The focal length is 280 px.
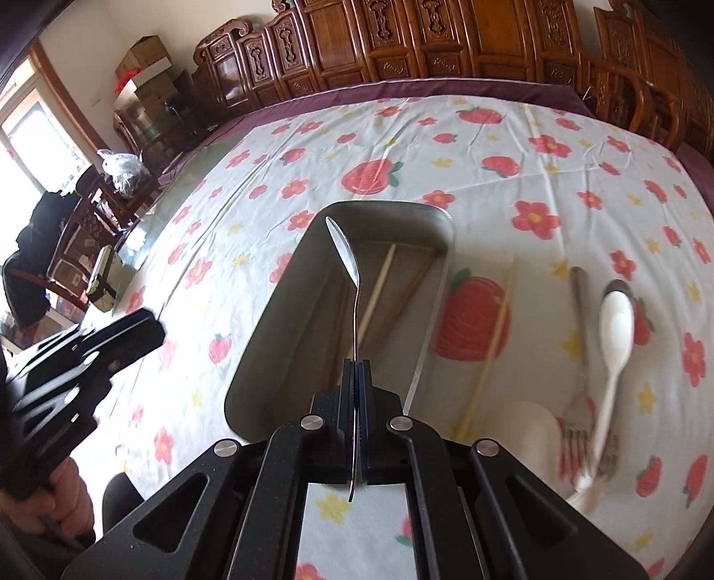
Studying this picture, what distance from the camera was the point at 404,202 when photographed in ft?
0.689

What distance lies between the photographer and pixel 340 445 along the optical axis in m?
0.073

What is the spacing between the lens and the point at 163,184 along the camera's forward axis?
46.28 inches

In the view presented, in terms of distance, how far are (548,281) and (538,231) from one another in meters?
0.058

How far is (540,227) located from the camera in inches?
8.71

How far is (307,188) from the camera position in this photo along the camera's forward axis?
1.173ft

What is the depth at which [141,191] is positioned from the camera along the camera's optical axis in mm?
1233

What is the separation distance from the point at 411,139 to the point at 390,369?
335mm

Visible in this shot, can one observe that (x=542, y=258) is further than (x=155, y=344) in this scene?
Yes

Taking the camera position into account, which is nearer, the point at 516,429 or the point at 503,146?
the point at 516,429

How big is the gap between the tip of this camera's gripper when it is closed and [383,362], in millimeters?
80

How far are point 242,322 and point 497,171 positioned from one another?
34.1cm

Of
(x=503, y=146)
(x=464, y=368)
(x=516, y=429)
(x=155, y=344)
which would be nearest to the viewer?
(x=155, y=344)

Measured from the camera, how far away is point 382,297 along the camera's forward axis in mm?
234

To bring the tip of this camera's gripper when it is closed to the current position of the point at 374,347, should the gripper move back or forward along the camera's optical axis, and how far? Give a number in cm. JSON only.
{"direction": "forward", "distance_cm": 8.5}

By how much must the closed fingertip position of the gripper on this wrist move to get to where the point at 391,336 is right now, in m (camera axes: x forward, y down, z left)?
(0.086, -0.008, -0.027)

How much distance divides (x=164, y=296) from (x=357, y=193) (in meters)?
0.323

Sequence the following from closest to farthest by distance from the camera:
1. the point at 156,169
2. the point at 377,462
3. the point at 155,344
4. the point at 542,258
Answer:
1. the point at 377,462
2. the point at 155,344
3. the point at 542,258
4. the point at 156,169

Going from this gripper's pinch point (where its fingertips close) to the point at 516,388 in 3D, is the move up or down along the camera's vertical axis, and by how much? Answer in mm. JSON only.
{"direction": "down", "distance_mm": 26}

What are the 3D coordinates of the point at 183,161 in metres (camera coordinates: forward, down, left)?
(1.089, -0.727, 0.894)

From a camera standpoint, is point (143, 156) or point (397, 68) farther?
point (143, 156)

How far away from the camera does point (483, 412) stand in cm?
16.5

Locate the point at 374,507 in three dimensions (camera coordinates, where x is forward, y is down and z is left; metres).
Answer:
(0.152, 0.145, -0.013)

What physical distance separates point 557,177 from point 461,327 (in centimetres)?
24.3

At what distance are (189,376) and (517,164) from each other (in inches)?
18.35

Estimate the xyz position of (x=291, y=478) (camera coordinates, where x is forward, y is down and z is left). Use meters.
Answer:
(0.055, 0.043, 0.015)

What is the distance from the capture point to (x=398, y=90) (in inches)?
29.86
